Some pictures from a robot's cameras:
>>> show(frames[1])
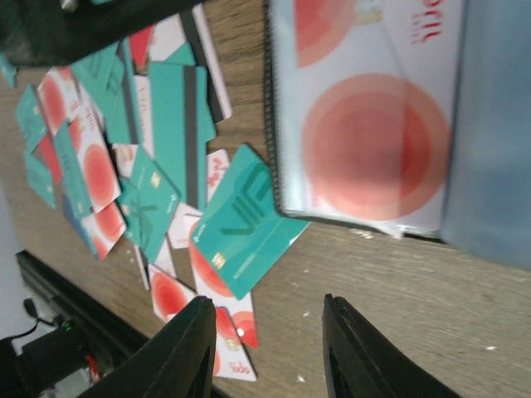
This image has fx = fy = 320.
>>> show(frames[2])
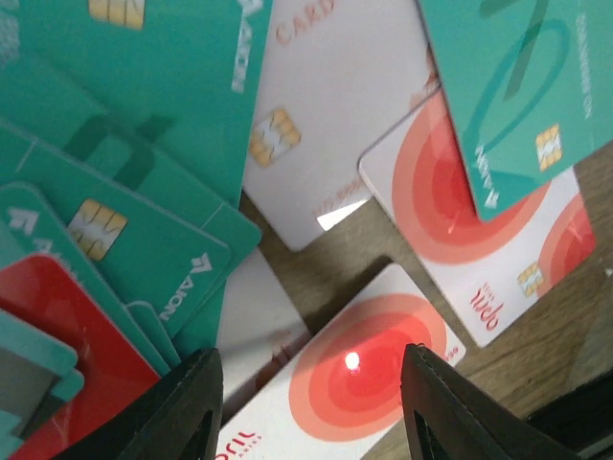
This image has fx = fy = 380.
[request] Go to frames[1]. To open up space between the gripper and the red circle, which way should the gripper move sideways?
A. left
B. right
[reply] B
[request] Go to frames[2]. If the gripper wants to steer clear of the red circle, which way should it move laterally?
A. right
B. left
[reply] B
